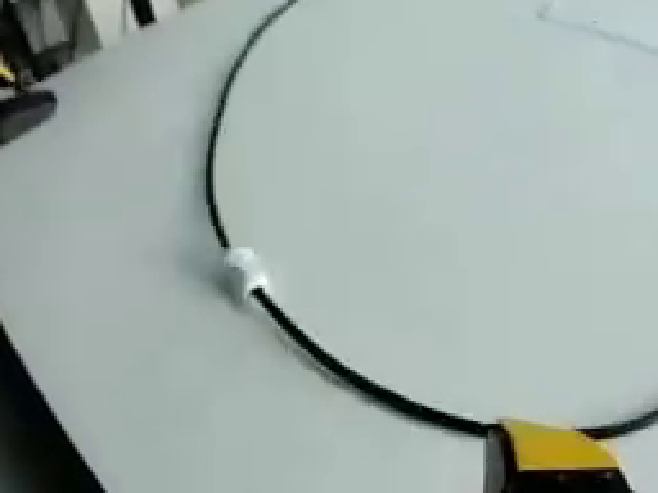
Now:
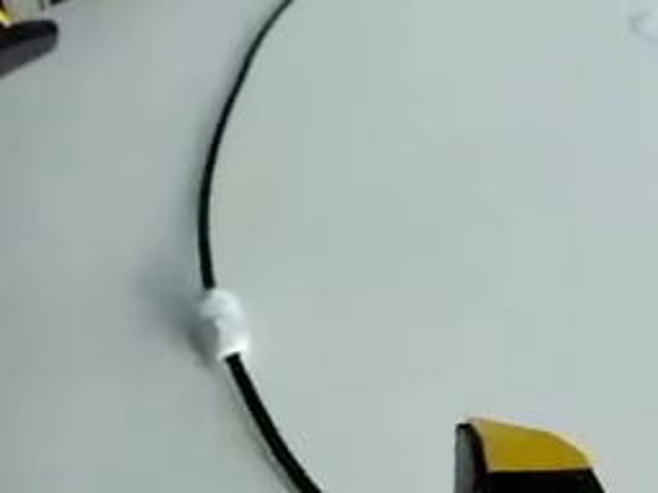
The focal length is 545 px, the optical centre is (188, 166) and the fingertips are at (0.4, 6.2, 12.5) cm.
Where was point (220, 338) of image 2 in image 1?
[245, 278]
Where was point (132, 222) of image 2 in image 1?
[152, 222]
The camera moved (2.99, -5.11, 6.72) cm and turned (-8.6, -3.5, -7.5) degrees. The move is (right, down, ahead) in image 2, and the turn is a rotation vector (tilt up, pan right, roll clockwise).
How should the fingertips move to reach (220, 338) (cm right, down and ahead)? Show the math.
Match in image 1: (245, 278)
Lens distortion: small
Corrected for the turn = (245, 278) rotated by (8.6, 3.5, 7.5) degrees = (268, 204)
Disparity in y = 204 − 338 = -134 px
Pixels from centre = 204 − 166 = 38 px
Depth = (focal length × move down − pixels from centre × move ahead) ÷ disparity = (545 × (-5.11) − 38 × 6.72) ÷ (-134) = (-2784.95 − 255.36) ÷ (-134) = -3040.31 ÷ (-134) = 22.7 cm
Right of the camera ≈ 1.4 cm
Down from the camera ≈ 7.4 cm
Offset = (right, down, depth) − fingertips = (1.4, 7.4, 22.7) − (0.4, 6.2, 12.5) = (1.0, 1.2, 10.2) cm
If I closed now, would that point be between the fingertips? no
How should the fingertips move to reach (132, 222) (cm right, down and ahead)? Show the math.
Match in image 1: (152, 222)
Lens distortion: small
Corrected for the turn = (152, 222) rotated by (8.6, 3.5, 7.5) degrees = (184, 137)
Disparity in y = 137 − 222 = -85 px
Pixels from centre = 137 − 166 = -29 px
Depth = (focal length × move down − pixels from centre × move ahead) ÷ disparity = (545 × (-5.11) − (-29) × 6.72) ÷ (-85) = (-2784.95 − (-194.88)) ÷ (-85) = -2590.07 ÷ (-85) = 30.5 cm
Right of the camera = (x − centre x) × depth ÷ focal length = (132 − 188) × 30.5 ÷ 545 = -3.1 cm
Down from the camera = (y − centre y) × depth ÷ focal length = (222 − 166) × 30.5 ÷ 545 = 3.1 cm
Offset = (right, down, depth) − fingertips = (-3.1, 3.1, 30.5) − (0.4, 6.2, 12.5) = (-3.5, -3.1, 18.0) cm
If I closed now, would that point be between the fingertips? no
